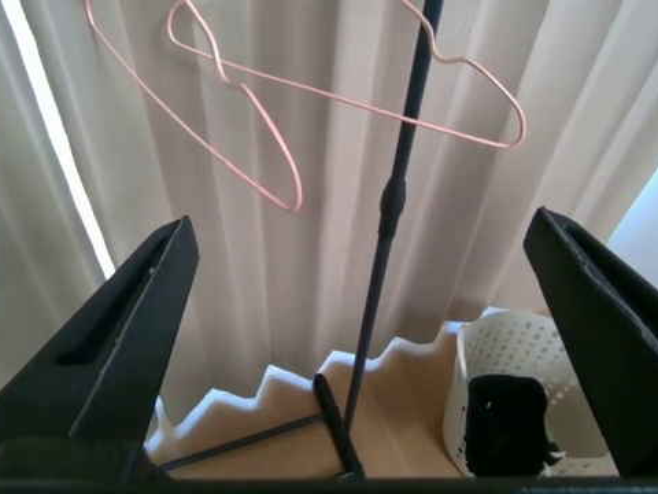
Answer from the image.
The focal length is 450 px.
the surface at (368, 122) range from camera: 84 cm
camera-to-surface at (413, 349) distance: 142 cm
the surface at (200, 109) range from camera: 64 cm
the surface at (246, 431) depth (from camera): 119 cm
larger camera distance the surface at (473, 265) or the surface at (226, 113): the surface at (473, 265)
the surface at (224, 88) depth value: 66 cm
